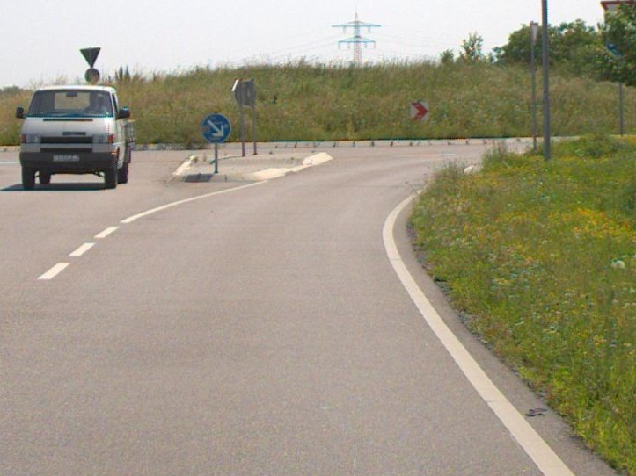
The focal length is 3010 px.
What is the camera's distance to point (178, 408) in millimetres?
14924

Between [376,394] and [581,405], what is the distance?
1.10 metres

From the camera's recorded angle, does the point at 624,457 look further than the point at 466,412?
No

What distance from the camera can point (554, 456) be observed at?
12938mm

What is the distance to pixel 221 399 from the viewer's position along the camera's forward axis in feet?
50.8

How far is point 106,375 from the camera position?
16.8m

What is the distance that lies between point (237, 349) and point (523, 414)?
4.30 m

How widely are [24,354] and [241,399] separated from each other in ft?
9.48

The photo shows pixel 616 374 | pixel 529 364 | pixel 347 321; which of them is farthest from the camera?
pixel 347 321

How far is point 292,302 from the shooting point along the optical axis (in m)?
23.3

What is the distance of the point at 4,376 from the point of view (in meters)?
16.7

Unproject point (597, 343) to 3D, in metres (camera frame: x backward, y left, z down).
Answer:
(-17.76, -1.64, 0.62)

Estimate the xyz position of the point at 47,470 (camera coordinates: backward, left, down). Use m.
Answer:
(-12.37, 1.11, 0.95)

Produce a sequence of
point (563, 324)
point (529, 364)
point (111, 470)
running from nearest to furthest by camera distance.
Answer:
point (111, 470) → point (529, 364) → point (563, 324)

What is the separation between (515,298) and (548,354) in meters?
5.00

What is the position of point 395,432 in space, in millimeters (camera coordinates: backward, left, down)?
(-14038, -358, 899)

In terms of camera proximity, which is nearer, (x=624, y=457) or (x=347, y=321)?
(x=624, y=457)

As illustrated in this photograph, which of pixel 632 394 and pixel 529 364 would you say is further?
pixel 529 364

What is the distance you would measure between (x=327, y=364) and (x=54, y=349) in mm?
1960

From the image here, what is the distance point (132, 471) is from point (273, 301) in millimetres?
10898

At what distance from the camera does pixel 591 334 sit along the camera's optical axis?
707 inches

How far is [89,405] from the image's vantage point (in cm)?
1508

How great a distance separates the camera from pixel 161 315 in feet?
70.9
